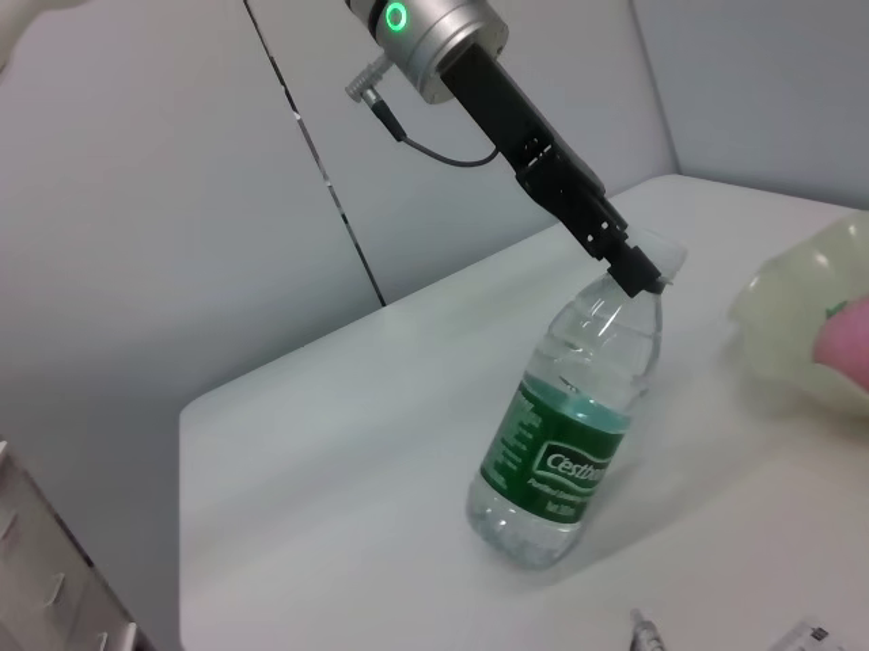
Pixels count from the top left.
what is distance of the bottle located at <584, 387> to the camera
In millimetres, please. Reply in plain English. From where the picture was taken, the bottle located at <584, 387> is about 410 millimetres away.
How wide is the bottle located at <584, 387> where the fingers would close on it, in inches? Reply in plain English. The bottle located at <584, 387> is roughly 2.3 inches across.
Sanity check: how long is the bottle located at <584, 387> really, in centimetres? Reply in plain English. Measured end to end, the bottle located at <584, 387> is approximately 15.1 centimetres.
